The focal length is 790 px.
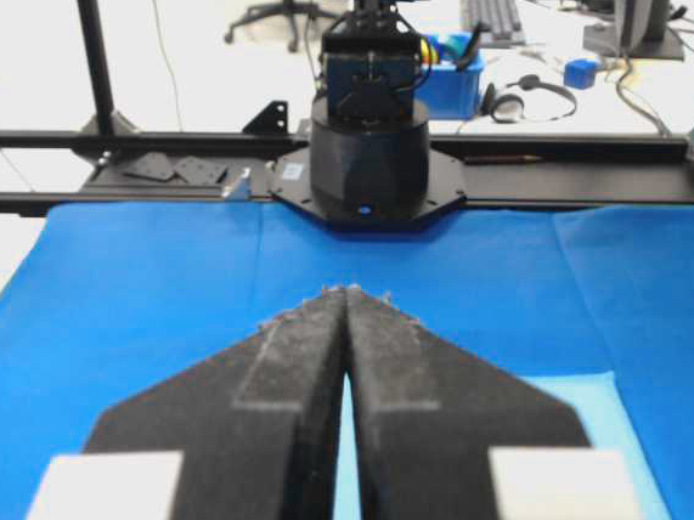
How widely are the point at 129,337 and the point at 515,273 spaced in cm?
34.1

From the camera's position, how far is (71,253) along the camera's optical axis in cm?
73.7

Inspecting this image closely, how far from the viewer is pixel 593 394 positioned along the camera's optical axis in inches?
22.74

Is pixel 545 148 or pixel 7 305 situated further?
pixel 545 148

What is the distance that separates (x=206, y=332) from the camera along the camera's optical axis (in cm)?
63.4

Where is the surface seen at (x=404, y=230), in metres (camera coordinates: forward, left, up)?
(0.763, -0.055, 0.029)

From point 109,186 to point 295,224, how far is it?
220 millimetres

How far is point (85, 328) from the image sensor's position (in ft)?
2.086

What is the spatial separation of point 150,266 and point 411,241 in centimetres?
24.6

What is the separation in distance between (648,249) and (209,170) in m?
0.472

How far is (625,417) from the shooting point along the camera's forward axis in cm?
55.6

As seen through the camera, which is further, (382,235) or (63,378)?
(382,235)

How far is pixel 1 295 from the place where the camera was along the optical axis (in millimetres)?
679

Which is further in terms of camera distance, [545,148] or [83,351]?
[545,148]

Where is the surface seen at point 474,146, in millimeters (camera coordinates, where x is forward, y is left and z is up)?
(905, -146, 130)

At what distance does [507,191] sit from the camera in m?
0.832

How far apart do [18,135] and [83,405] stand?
1.666ft

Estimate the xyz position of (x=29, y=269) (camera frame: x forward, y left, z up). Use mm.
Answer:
(714, 285, -8)

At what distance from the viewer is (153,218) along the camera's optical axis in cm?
80.1

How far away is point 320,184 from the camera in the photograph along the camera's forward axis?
0.773 meters

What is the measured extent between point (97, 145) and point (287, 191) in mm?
278
